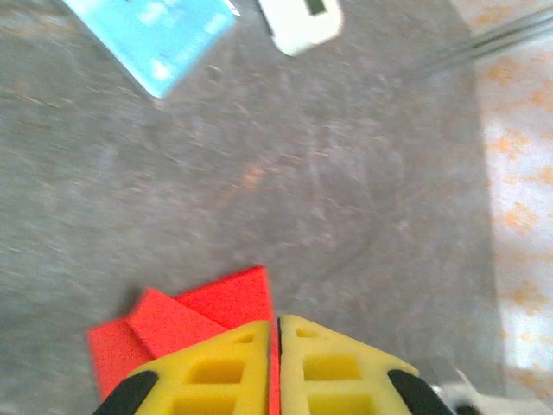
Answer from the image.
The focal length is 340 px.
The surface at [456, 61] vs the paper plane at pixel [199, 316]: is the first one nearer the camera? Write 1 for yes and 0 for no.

0

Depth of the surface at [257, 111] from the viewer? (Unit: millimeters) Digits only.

214

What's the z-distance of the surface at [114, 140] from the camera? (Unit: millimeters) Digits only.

150

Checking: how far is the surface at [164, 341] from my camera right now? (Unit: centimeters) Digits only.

14.7

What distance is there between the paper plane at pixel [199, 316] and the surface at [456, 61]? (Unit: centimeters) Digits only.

57.8

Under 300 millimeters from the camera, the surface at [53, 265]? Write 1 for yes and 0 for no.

1

